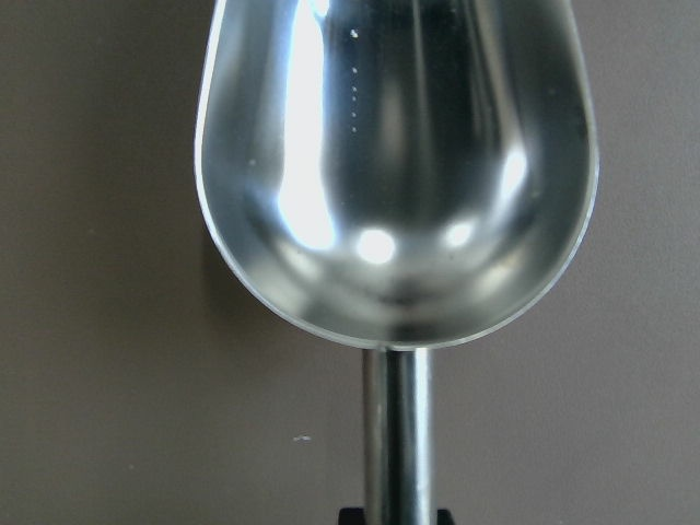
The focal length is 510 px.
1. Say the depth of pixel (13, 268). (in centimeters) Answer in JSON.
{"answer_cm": 16.9}
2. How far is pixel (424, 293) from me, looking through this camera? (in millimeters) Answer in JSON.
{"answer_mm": 123}
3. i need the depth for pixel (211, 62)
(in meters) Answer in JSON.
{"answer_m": 0.124}
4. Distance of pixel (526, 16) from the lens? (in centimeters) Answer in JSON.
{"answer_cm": 13.4}
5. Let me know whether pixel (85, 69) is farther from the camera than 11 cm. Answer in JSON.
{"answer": true}
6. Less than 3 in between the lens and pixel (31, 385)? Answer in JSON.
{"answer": false}
